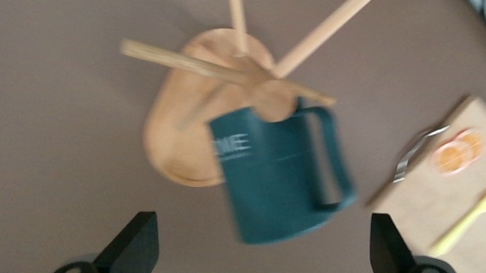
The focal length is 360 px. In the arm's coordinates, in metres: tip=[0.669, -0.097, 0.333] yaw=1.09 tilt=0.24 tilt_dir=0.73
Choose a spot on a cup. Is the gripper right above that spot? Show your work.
Cup: at (268, 159)
Going straight down, the gripper lands at: (241, 163)
Error right in the image: about 0.018 m
Error up in the image: about 0.005 m
Image right, in the arm's axes = (cos(yaw), sin(yaw)) = (cos(1.09), sin(1.09)) = (0.462, 0.887)
Image up, in the arm's axes = (-sin(yaw), cos(yaw)) = (-0.887, 0.462)
Move = error right * image right + error up * image up = 0.018 * (0.462, 0.887) + 0.005 * (-0.887, 0.462) = (0.004, 0.018) m
Goal = tip + move = (0.669, -0.097) + (0.004, 0.018) = (0.673, -0.079) m
Length of the move = sqrt(0.004^2 + 0.018^2) = 0.018 m
Lined up (within 0.02 m)? 0.018 < 0.02, so yes
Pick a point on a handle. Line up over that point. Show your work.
Handle: at (317, 111)
Going straight down, the gripper lands at: (241, 163)
Error right in the image: about 0.055 m
Error up in the image: about 0.035 m
Image right, in the arm's axes = (cos(yaw), sin(yaw)) = (cos(1.09), sin(1.09)) = (0.462, 0.887)
Image up, in the arm's axes = (-sin(yaw), cos(yaw)) = (-0.887, 0.462)
Move = error right * image right + error up * image up = 0.055 * (0.462, 0.887) + 0.035 * (-0.887, 0.462) = (-0.006, 0.065) m
Goal = tip + move = (0.669, -0.097) + (-0.006, 0.065) = (0.663, -0.032) m
Length of the move = sqrt((-0.006)^2 + 0.065^2) = 0.065 m
Lined up to begin with (within 0.02 m)? 0.065 >= 0.02, so no
